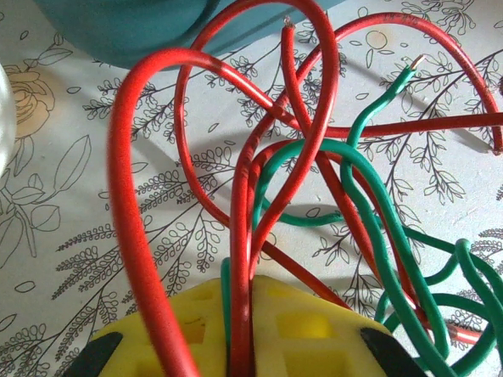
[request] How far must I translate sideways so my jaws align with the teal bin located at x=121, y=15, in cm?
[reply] Left by 3.2 cm.
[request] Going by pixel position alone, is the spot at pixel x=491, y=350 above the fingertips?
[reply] No.
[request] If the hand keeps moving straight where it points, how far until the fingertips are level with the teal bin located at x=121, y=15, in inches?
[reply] 1.1 in.
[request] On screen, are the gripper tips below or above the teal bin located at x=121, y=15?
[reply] Below.
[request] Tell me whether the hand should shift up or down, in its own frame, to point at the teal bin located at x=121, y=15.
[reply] Up.
